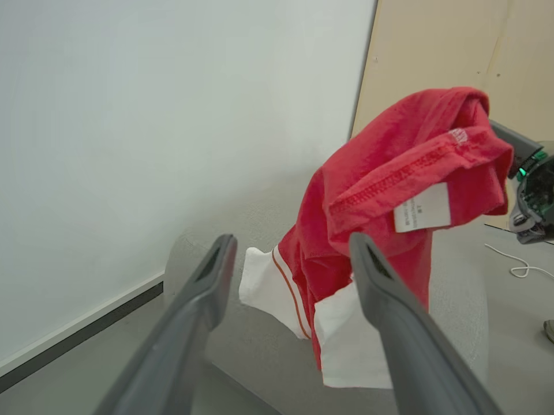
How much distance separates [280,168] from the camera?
3.858 ft

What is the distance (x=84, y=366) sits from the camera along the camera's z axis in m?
0.61

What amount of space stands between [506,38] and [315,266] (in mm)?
1500

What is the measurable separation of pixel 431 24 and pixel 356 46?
345mm

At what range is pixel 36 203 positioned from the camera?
1.679ft

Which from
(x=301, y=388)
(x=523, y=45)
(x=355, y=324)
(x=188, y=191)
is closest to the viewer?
(x=355, y=324)

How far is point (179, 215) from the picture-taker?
31.87 inches

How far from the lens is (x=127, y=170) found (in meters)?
0.64

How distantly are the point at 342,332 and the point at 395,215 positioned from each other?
12.9cm

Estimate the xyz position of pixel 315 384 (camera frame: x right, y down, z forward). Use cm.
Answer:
(5.5, 25.4, 38.6)

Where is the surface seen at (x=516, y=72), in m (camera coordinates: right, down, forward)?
(1.024, -0.580, 1.155)

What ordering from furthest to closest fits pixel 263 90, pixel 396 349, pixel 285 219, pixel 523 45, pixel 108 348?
pixel 523 45 > pixel 263 90 > pixel 108 348 > pixel 285 219 > pixel 396 349

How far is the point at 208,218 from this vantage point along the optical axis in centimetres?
57.3

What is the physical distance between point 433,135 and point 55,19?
602 millimetres

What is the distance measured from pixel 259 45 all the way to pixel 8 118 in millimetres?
651

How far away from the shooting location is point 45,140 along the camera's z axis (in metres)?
0.50

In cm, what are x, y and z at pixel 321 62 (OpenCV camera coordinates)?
(18.7, -60.4, 118.7)

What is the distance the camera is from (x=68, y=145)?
0.53m

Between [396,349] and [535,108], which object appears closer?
[396,349]

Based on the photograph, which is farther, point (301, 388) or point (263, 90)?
point (263, 90)

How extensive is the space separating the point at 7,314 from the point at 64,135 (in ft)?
1.18

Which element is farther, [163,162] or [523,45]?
[523,45]

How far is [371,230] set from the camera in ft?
0.56
